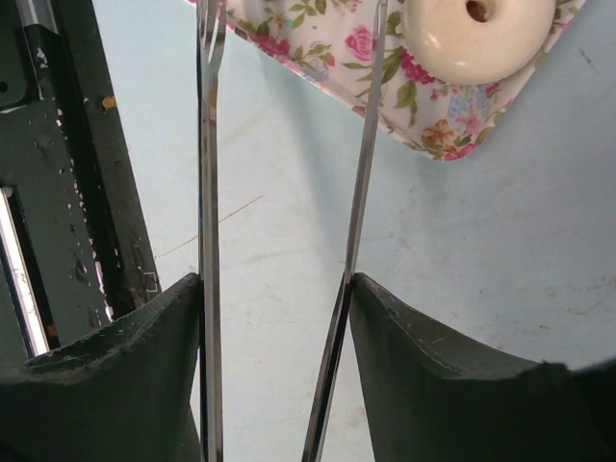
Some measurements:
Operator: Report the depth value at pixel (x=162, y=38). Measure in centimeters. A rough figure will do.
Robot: 23 cm
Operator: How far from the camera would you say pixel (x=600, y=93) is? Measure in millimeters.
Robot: 234 mm
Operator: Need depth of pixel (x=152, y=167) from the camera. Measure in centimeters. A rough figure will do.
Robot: 24 cm
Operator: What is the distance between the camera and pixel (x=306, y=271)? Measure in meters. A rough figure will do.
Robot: 0.25 m
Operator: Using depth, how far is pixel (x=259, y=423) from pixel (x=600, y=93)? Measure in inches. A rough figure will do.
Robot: 11 in
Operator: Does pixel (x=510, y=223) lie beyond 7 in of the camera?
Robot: yep
